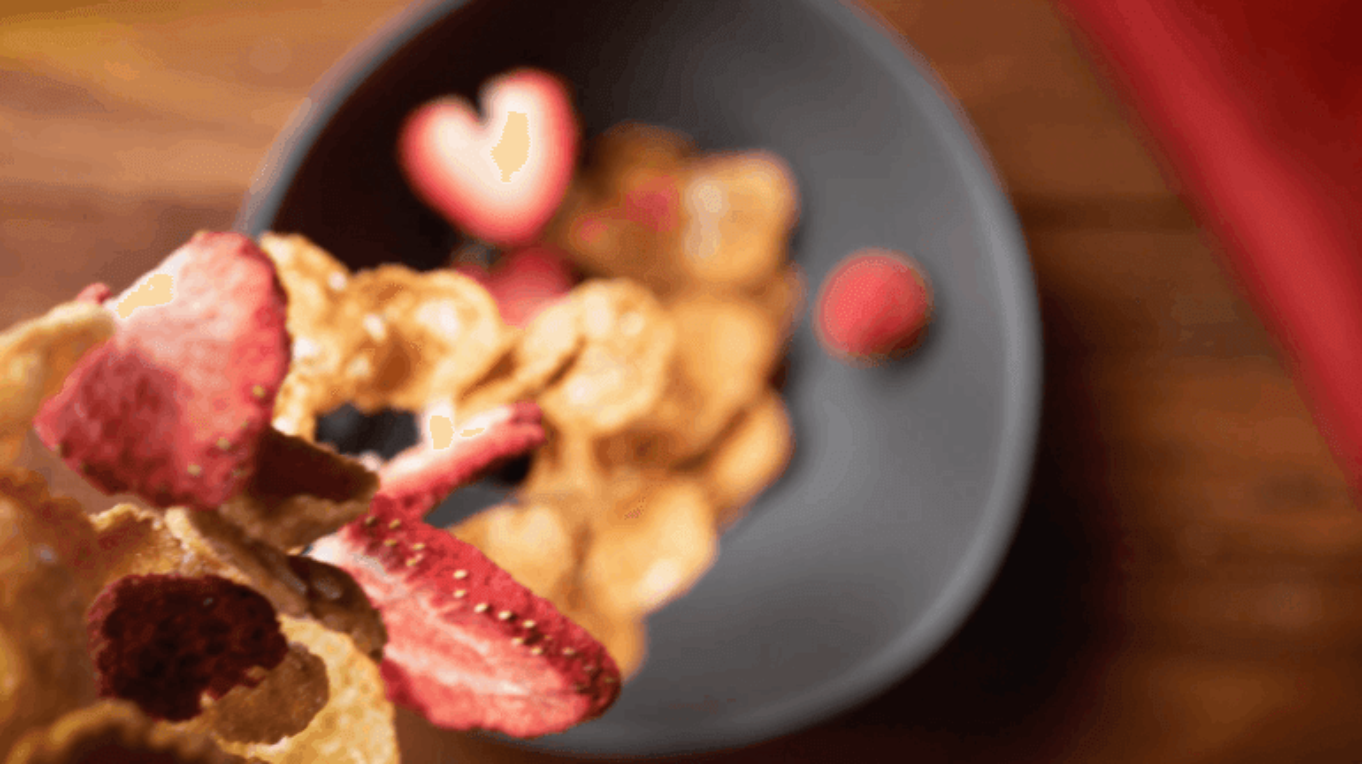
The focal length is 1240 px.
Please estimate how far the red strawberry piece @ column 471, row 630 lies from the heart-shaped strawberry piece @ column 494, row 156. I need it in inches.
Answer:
Estimated: 4.3 in.
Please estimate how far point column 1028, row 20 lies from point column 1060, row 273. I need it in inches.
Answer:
Estimated: 2.3 in.
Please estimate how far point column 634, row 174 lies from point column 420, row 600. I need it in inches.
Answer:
Estimated: 5.5 in.
